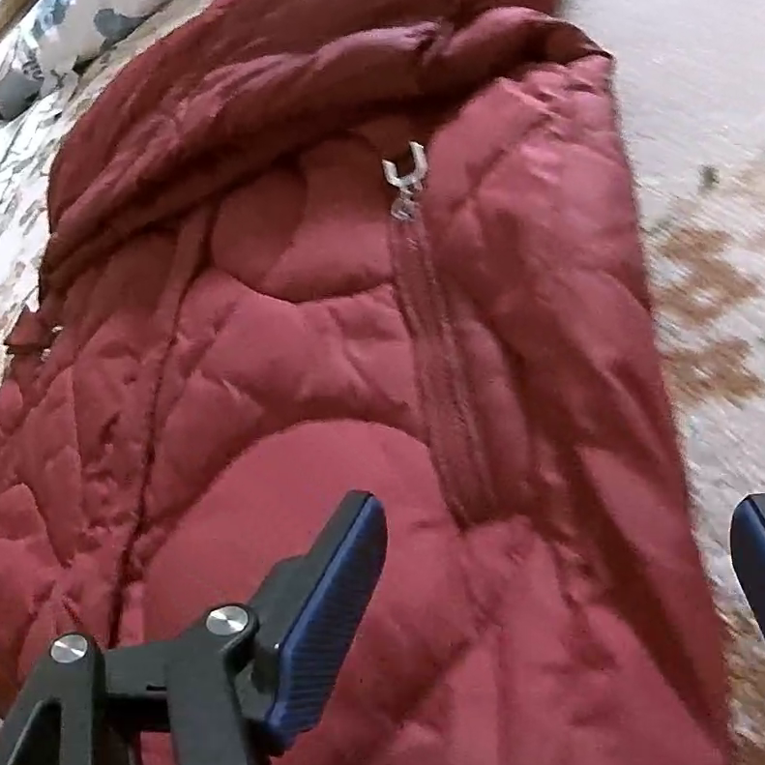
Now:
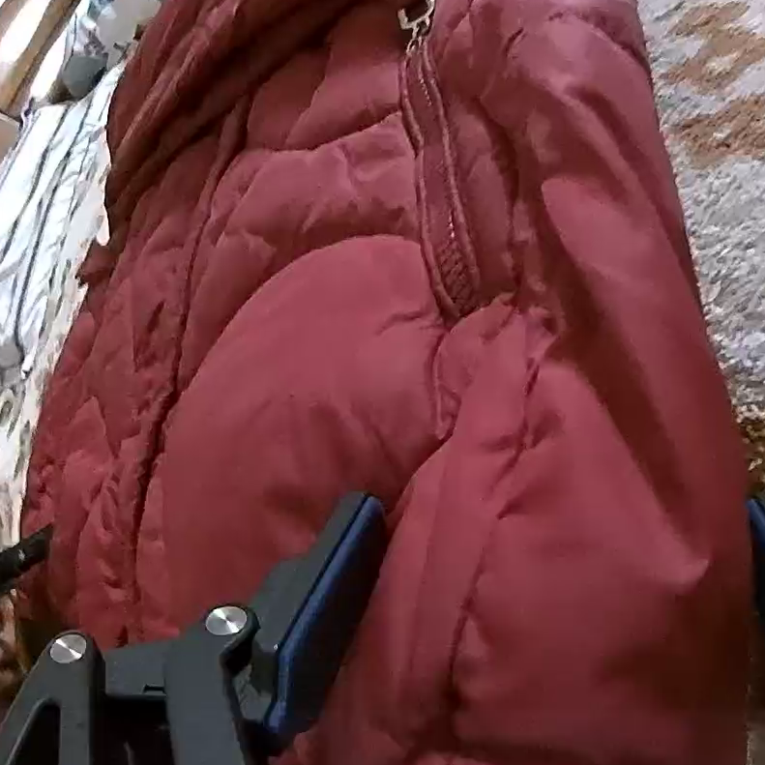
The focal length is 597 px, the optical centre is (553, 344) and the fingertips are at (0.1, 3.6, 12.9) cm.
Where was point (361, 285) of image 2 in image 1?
[377, 486]
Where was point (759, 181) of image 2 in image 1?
[734, 426]
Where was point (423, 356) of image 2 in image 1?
[446, 564]
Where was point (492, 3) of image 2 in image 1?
[510, 215]
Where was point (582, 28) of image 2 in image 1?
[611, 286]
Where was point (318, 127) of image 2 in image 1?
[305, 280]
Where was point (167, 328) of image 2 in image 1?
[128, 450]
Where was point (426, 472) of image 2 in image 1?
[470, 672]
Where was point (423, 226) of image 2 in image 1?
[429, 427]
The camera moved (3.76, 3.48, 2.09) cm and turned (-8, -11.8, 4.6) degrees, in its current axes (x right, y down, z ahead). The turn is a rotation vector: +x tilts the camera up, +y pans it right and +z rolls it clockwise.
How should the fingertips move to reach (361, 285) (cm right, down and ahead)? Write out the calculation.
Same point in image 1: (377, 486)
Lens distortion: small
Without the rotation = (377, 486) rotated by (8, 11.8, -4.6) degrees = (515, 405)
Shift in x = 515 − 361 = 154 px
Pixels from centre = 515 − 553 = -38 px
Depth = (focal length × move right − pixels from centre × move ahead) ÷ shift = (597 × 3.76 − (-38) × 2.09) ÷ 154 = (2244.72 − (-79.42)) ÷ 154 = 2324.14 ÷ 154 = 15.1 cm
Right of the camera ≈ -5.1 cm
Down from the camera ≈ -1.5 cm
From the fingertips = (right, down, depth) − fingertips = (-5.1, -1.5, 15.1) − (0.1, 3.6, 12.9) = (-5.2, -5.1, 2.2) cm
Between the fingers? no
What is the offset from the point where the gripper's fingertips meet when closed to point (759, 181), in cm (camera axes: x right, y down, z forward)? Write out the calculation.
Same point in image 1: (734, 426)
Lens distortion: too large to triangulate
Depth by eye ≈ 13.5 cm
Right of the camera ≈ 5.0 cm
Down from the camera ≈ -4.0 cm
From the fingertips = (right, down, depth) − fingertips = (5.0, -4.0, 13.5) − (0.1, 3.6, 12.9) = (4.9, -7.6, 0.6) cm
Between the fingers? no
